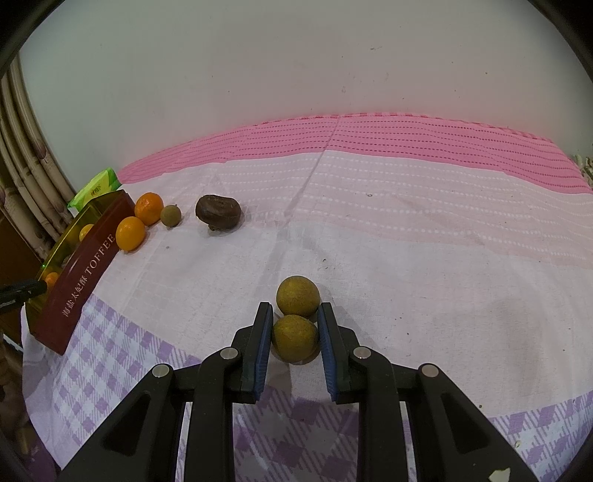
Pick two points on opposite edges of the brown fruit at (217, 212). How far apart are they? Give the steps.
True size ≈ 3.1 cm
Edge pixels: (214, 230), (221, 196)
Apparent size = √((221 − 214)² + (230 − 196)²) = 35 px
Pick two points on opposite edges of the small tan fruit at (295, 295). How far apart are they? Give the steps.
True size ≈ 2.3 cm
Edge pixels: (277, 293), (320, 298)
Apparent size = √((320 − 277)² + (298 − 293)²) = 43 px
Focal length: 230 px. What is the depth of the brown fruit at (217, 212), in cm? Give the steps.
Distance from the camera = focal length × true size / apparent size = 230 × 3.1 / 35 = 20.4 cm
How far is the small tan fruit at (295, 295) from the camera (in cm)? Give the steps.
Distance from the camera = focal length × true size / apparent size = 230 × 2.3 / 43 = 12.3 cm
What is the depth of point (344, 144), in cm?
26.2
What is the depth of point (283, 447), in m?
0.082
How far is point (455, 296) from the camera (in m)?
0.113
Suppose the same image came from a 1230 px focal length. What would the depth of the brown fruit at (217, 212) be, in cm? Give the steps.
Distance from the camera = focal length × true size / apparent size = 1230 × 3.1 / 35 = 108.9 cm
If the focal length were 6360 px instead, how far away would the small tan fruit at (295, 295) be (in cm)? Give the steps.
Distance from the camera = focal length × true size / apparent size = 6360 × 2.3 / 43 = 340.2 cm
